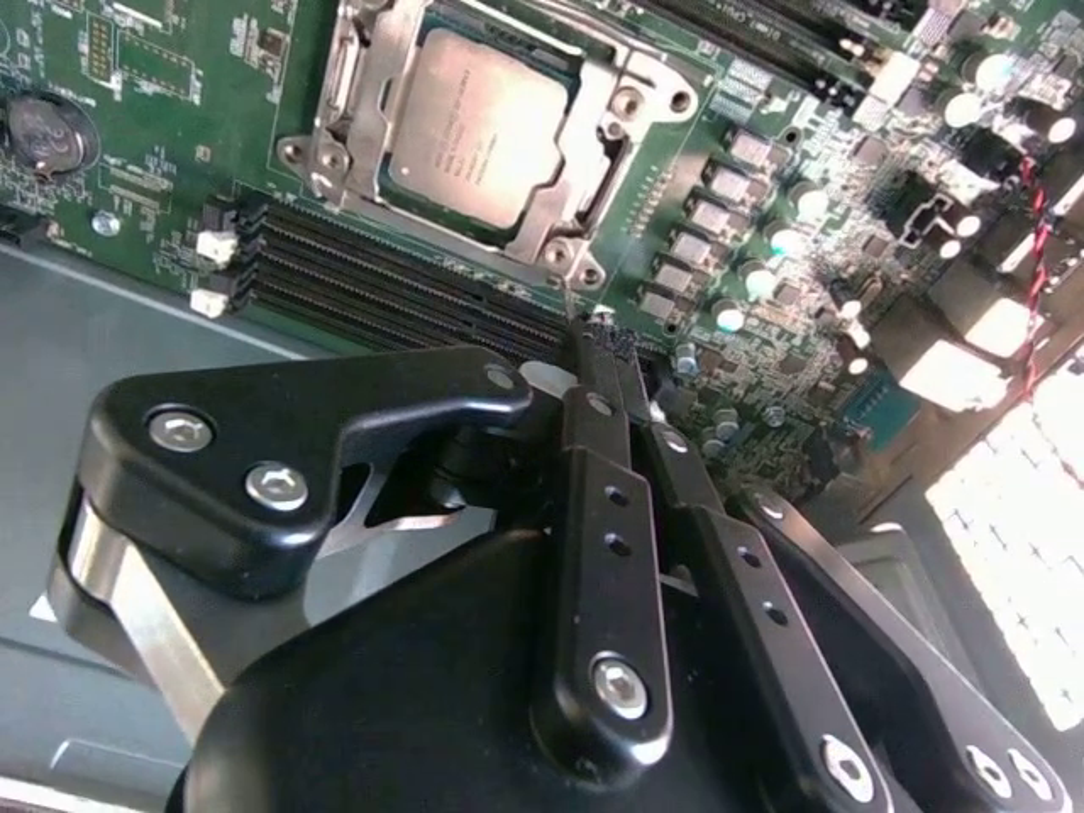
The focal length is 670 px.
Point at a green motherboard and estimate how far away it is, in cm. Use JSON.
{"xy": [785, 173], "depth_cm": 18.7}
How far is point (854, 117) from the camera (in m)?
0.16
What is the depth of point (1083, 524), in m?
0.16
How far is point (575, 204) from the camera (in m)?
0.19
